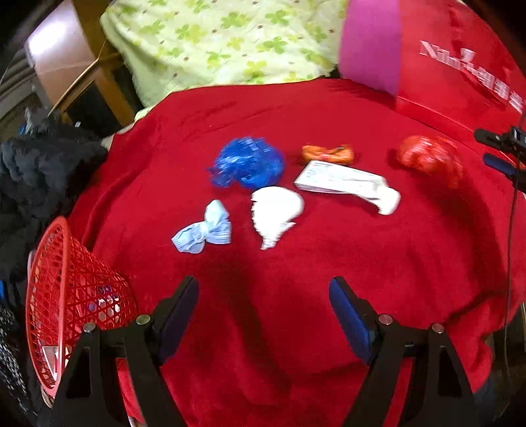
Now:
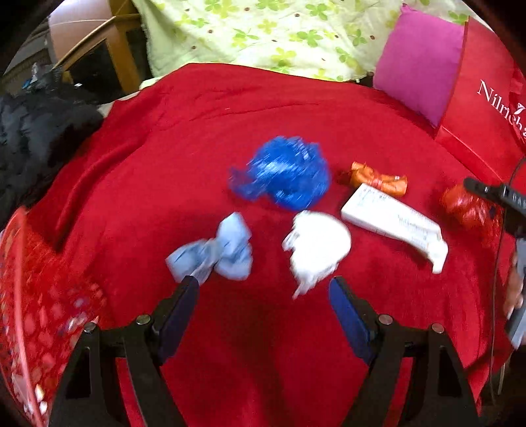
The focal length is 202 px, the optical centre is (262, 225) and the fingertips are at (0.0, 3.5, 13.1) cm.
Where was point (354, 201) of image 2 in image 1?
[304, 173]
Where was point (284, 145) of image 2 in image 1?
[236, 143]
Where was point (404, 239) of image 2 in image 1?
[352, 194]
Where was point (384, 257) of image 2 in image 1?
[336, 211]
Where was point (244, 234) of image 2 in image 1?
[222, 212]
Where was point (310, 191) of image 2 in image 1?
[264, 173]
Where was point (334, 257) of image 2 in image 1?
[286, 215]
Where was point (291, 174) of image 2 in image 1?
[241, 162]
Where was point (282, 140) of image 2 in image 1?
[236, 140]
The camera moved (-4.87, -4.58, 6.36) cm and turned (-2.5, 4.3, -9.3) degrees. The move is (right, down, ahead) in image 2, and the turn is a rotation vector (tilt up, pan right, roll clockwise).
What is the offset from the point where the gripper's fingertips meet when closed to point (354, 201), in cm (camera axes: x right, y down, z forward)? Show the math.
Same point in image 1: (304, 173)
Lens distortion: too large to triangulate
Estimated depth ≈ 19.5 cm
Right of the camera ≈ 9.6 cm
Down from the camera ≈ -2.5 cm
Offset = (right, down, depth) − fingertips = (9.6, -2.5, 19.5) − (0.0, 3.5, 13.1) = (9.6, -6.0, 6.4) cm
Is that point where the fingertips would close? no
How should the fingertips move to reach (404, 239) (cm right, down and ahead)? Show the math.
Same point in image 1: (352, 194)
Lens distortion: too large to triangulate
Estimated depth ≈ 15.1 cm
Right of the camera ≈ 12.9 cm
Down from the camera ≈ 1.3 cm
Offset = (right, down, depth) − fingertips = (12.9, 1.3, 15.1) − (0.0, 3.5, 13.1) = (12.9, -2.2, 2.0) cm
Is that point where the fingertips would close? no
